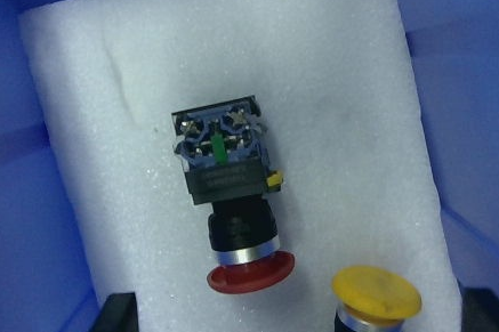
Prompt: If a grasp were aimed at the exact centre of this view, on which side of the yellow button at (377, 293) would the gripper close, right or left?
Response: left

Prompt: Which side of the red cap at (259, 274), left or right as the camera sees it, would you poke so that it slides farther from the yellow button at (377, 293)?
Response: right

